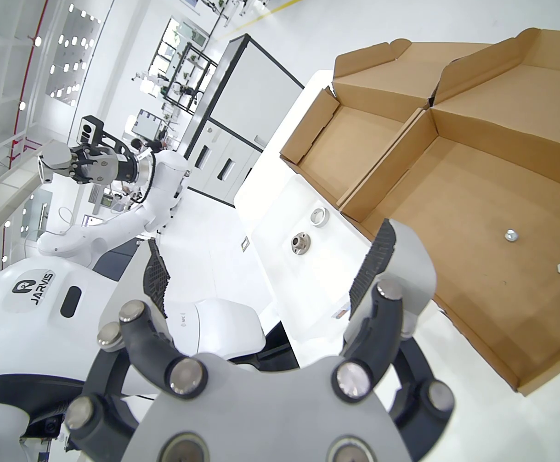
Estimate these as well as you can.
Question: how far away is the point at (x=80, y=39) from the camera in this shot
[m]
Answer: 3.91 m

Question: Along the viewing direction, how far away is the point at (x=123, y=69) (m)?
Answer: 4.45 m

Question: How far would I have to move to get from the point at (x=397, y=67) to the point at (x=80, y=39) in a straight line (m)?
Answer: 6.59 m

